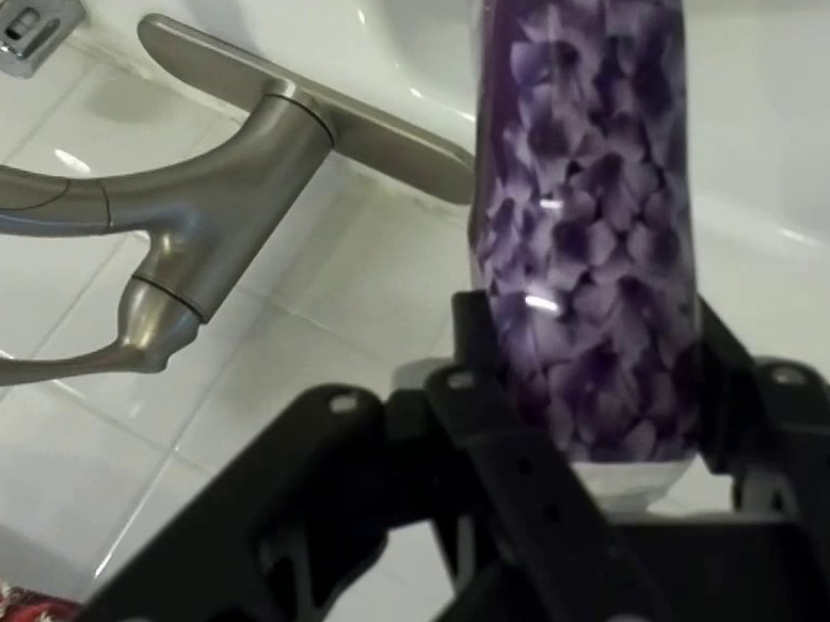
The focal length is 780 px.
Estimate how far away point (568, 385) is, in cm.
13.3
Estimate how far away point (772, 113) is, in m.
0.416
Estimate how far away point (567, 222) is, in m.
0.135
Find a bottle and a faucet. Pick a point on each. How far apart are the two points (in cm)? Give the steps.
Bottle: pixel (581, 214), depth: about 13.4 cm
Faucet: pixel (211, 202), depth: about 44.2 cm
Offset in the image plane: about 15.4 cm
Depth offset = 44.2 - 13.4 = 30.8 cm
Total distance = sqrt(offset in the image plane^2 + depth offset^2) = sqrt(15.4^2 + 30.8^2) = 34.4 cm
